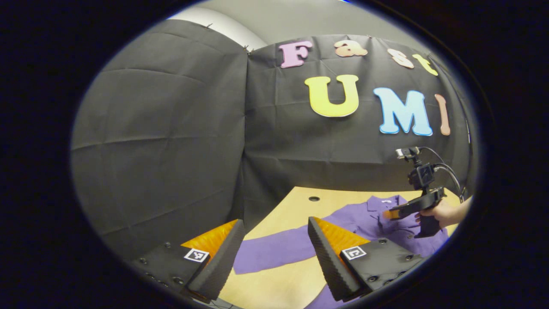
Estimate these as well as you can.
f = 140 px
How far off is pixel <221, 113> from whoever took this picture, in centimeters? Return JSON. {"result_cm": 85.2}
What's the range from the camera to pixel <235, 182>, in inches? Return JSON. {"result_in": 39.1}
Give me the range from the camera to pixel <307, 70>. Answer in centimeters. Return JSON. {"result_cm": 79.2}
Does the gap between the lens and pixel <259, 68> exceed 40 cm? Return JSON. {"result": true}
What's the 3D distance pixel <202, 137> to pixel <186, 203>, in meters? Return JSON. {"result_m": 0.433}
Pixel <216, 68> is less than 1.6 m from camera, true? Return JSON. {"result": true}
